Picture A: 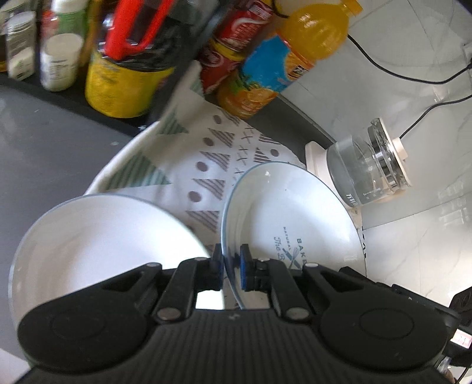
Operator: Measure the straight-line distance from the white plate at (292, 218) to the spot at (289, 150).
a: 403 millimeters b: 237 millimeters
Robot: b
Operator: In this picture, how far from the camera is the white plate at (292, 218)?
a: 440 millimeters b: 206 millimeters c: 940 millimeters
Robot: b
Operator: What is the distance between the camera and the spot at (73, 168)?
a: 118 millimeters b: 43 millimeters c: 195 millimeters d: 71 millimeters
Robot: c
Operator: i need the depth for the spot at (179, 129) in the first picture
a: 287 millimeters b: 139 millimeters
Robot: a
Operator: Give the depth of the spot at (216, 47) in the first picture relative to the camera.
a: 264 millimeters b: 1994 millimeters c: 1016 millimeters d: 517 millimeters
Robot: a
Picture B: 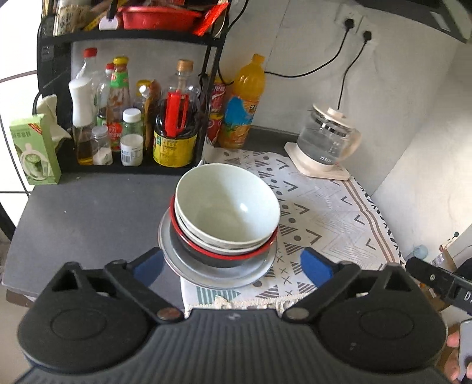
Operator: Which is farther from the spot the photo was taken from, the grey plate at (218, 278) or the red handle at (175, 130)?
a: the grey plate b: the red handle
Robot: b
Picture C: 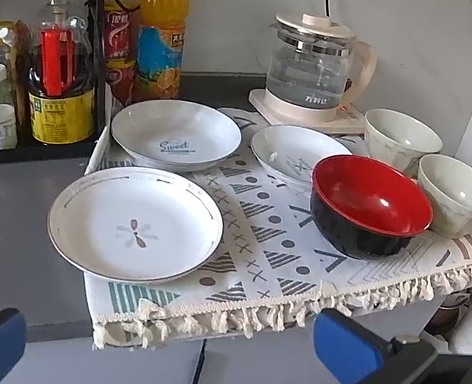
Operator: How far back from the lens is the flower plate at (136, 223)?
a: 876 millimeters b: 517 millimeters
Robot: b
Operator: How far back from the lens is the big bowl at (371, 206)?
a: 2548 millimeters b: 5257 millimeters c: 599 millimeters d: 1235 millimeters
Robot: c
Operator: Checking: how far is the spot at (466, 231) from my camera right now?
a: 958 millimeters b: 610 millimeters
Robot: b
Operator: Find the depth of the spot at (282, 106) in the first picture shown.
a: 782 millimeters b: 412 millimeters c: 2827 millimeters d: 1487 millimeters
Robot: b
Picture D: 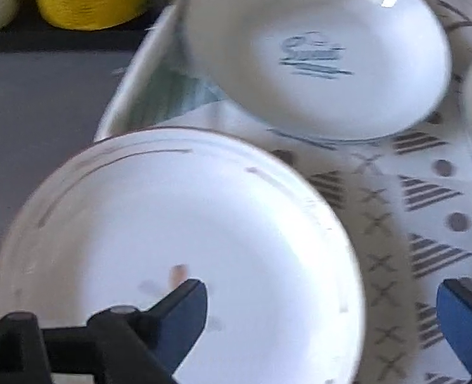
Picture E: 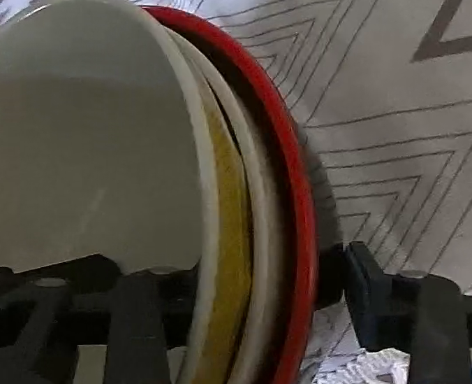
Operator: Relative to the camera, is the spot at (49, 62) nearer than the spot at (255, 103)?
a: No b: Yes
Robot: a
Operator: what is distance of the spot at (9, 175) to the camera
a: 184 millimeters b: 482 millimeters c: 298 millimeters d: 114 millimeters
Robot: a
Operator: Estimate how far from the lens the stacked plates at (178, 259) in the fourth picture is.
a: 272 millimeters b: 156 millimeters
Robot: a
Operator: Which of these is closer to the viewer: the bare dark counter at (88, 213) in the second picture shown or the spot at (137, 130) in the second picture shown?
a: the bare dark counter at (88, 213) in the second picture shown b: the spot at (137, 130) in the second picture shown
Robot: a
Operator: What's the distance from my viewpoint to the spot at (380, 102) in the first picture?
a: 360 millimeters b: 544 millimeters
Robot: a
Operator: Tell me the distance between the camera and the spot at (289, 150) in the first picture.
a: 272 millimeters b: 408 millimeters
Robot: b
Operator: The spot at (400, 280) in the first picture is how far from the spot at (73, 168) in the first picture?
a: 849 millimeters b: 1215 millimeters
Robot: b
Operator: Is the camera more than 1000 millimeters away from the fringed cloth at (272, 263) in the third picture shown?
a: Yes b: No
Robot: b
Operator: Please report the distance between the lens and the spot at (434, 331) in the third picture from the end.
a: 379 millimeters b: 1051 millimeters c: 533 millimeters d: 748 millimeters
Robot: b
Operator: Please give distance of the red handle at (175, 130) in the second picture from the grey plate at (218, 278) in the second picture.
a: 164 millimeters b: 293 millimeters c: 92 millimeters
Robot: b
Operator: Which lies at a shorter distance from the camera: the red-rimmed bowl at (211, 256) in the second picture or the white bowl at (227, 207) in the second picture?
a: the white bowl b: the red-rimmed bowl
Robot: b
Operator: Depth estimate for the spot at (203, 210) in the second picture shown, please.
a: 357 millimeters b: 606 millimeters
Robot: a
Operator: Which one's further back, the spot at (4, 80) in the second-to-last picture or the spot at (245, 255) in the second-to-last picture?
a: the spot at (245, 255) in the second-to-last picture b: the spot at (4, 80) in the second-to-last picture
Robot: b
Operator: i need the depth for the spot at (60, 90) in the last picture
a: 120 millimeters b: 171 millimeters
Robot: b
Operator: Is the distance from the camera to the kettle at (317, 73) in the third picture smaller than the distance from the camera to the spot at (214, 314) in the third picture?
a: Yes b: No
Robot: b
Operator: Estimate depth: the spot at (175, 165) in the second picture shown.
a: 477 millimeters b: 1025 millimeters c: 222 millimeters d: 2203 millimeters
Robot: a
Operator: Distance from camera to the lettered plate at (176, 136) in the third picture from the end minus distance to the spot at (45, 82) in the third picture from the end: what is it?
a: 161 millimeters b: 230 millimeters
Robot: a
